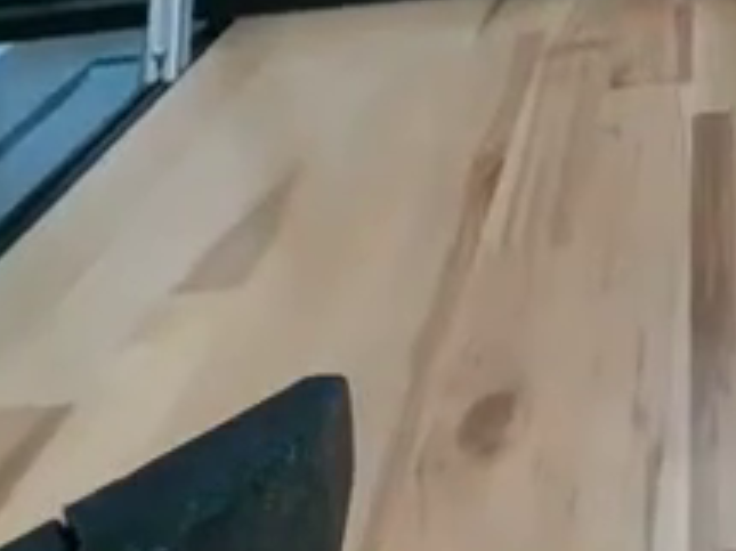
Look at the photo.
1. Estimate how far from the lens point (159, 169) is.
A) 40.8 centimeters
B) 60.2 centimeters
B
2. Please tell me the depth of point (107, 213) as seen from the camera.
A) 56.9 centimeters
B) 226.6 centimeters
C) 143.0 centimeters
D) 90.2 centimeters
A
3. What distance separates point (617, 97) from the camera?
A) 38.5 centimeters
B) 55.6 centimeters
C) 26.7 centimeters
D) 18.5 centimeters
B
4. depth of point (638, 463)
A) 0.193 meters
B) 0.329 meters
B
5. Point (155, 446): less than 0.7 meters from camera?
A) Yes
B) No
A
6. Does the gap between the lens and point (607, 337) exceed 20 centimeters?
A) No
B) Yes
B
